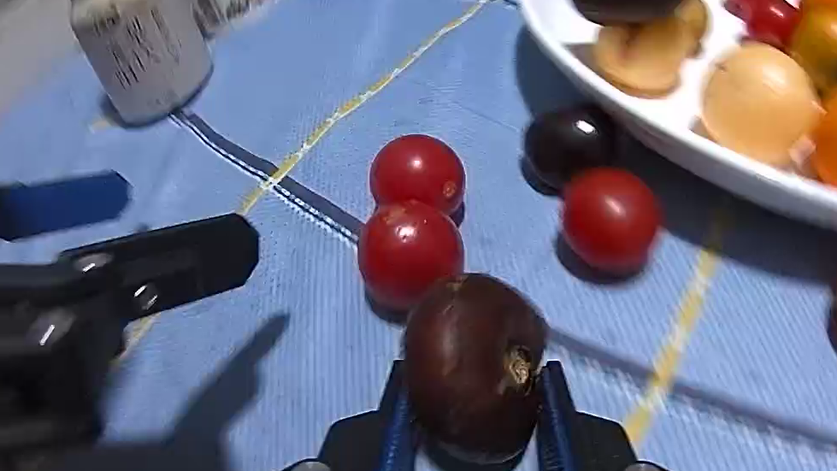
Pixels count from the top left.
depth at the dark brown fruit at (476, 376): 10 centimetres.
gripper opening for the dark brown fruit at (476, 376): 3 centimetres.
